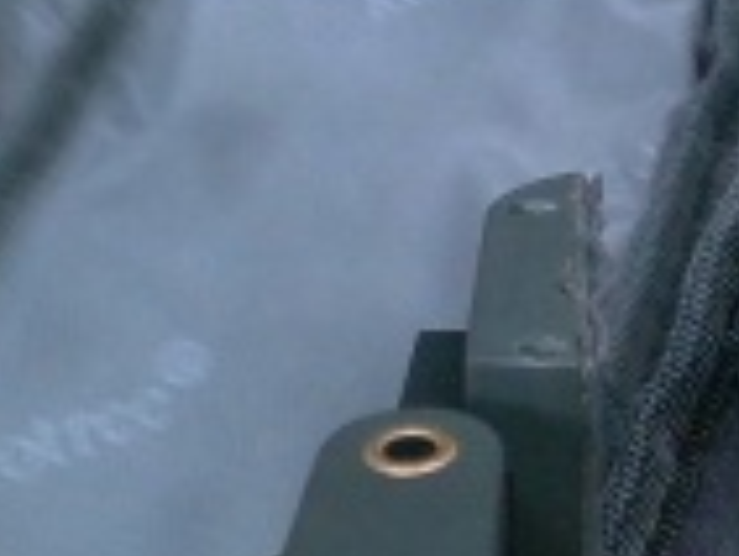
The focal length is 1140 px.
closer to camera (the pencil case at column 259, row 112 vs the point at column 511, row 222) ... the point at column 511, row 222
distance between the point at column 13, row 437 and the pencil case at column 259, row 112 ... 2 inches
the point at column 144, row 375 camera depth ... 6 inches
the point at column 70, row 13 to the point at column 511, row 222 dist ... 4 inches
